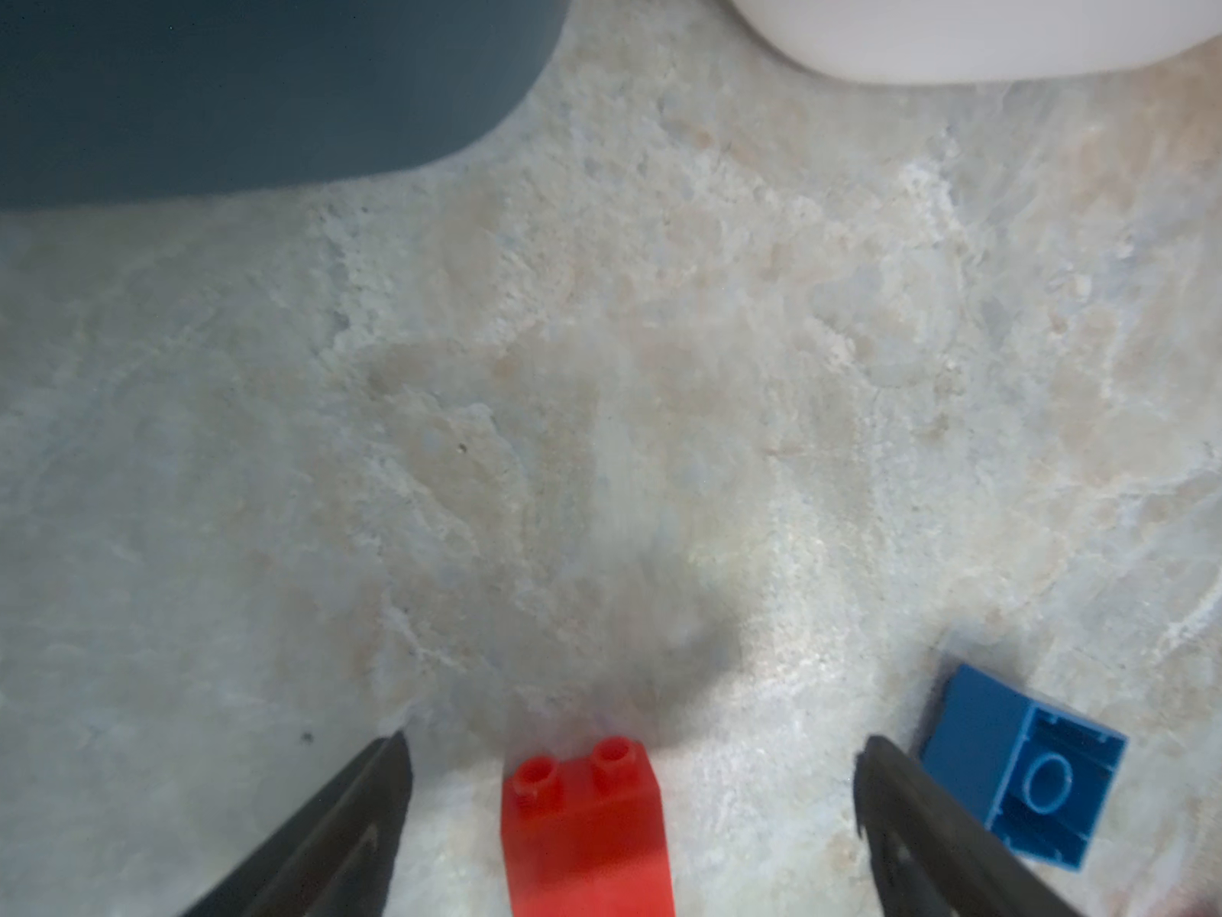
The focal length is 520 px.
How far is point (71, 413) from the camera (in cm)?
8.9
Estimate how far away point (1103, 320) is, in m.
0.136
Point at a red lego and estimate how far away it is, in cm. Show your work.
Pixel: (583, 838)
Edge pixels: (503, 844), (662, 824)
Size in pixels = √((662 − 503)² + (844 − 824)²) = 160 px
True size ≈ 3.1 cm
Depth = focal length × true size ÷ size in pixels = 520 × 3.1 ÷ 160 = 10.1 cm
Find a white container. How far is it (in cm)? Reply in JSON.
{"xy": [858, 40], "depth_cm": 9.4}
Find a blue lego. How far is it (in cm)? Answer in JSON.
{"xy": [1021, 759], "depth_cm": 11.7}
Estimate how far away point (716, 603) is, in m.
0.118
